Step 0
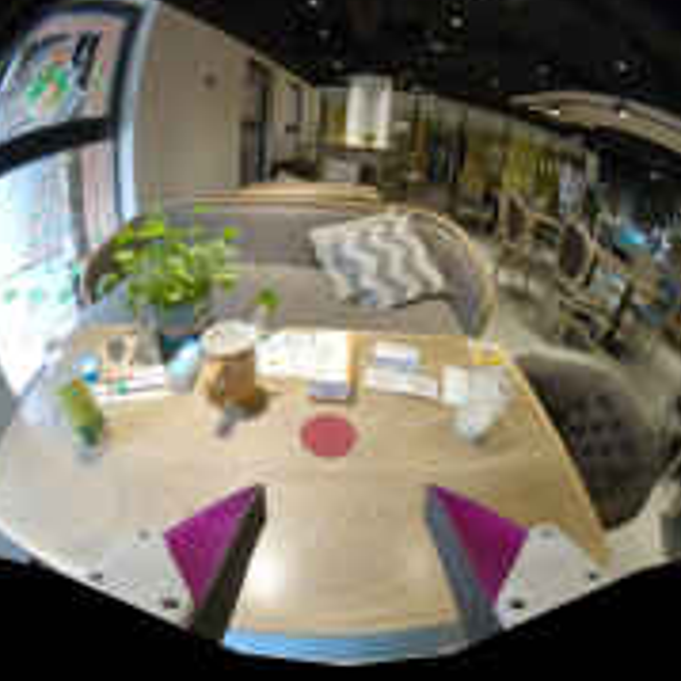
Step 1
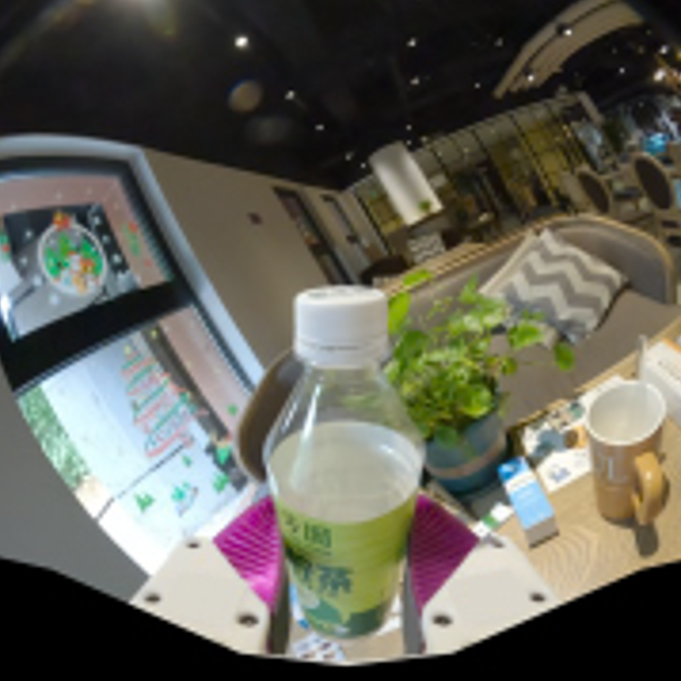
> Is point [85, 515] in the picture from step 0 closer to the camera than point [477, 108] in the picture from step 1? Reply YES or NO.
YES
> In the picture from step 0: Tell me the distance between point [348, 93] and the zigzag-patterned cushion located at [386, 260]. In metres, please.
roughly 5.33 meters
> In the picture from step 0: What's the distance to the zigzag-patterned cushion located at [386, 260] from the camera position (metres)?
roughly 1.36 meters
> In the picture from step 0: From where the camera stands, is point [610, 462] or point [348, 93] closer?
point [610, 462]
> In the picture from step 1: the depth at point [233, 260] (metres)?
roughly 1.99 meters
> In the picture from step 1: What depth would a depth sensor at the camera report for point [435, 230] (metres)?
roughly 4.26 meters
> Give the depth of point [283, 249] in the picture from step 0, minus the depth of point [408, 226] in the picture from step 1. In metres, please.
-2.81 meters
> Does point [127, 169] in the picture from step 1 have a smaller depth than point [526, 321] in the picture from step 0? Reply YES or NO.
YES
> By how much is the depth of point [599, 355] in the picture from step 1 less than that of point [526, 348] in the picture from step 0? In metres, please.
1.38 meters
